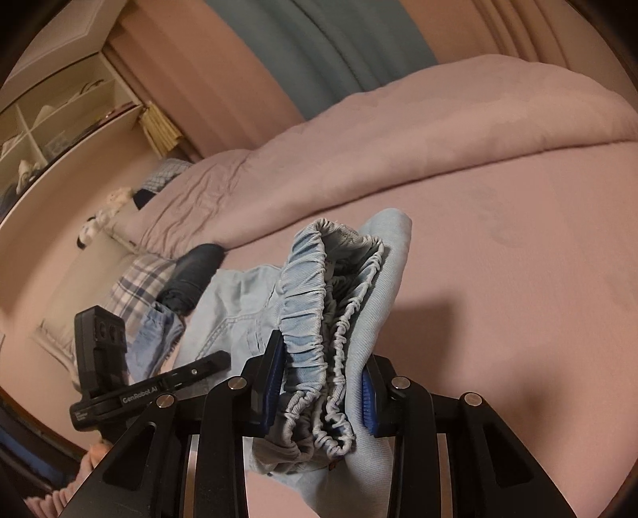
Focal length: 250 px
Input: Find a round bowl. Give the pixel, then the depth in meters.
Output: round bowl not found
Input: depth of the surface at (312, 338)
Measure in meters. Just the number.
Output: 0.100
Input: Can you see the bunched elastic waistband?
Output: yes
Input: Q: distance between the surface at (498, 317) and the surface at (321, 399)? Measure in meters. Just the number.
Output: 0.219
